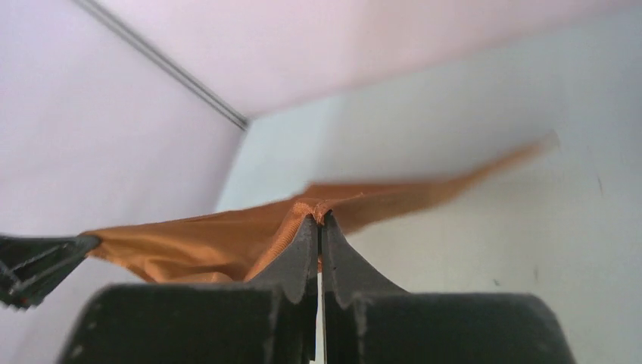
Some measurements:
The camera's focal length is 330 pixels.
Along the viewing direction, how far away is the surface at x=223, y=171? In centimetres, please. The camera is 105.8cm from the surface at x=223, y=171.
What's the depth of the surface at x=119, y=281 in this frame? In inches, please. About 31.7in.
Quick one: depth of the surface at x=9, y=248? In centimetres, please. 35.5cm from the camera.
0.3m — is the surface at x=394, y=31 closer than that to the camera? no
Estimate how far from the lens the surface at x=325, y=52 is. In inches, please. 30.1in or so.
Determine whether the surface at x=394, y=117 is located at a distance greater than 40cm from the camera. yes
